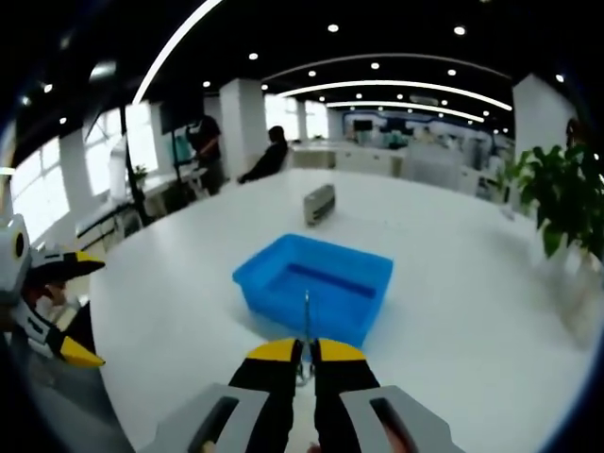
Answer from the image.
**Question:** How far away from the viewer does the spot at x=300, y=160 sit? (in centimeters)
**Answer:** 344.2 cm

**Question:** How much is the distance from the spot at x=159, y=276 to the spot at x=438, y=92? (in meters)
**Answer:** 5.629 m

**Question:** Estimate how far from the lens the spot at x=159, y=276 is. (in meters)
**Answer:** 0.317 m

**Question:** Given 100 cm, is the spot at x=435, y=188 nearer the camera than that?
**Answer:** yes

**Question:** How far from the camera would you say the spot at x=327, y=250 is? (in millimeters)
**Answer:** 282 mm

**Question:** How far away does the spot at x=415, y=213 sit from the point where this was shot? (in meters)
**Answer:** 0.497 m

